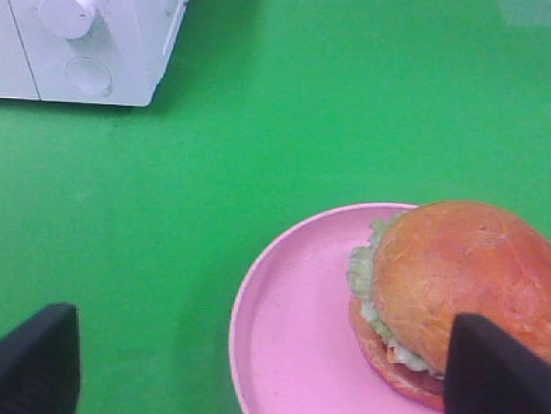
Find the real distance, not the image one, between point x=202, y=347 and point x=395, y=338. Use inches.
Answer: 4.7 inches
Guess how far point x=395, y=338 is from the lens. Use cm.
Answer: 32.2 centimeters
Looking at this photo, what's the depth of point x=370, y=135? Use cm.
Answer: 51.2 centimeters
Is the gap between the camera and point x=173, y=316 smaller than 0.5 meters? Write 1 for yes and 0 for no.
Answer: 1
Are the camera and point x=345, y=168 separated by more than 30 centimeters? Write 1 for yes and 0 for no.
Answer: 1
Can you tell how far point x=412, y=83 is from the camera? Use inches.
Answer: 22.1 inches
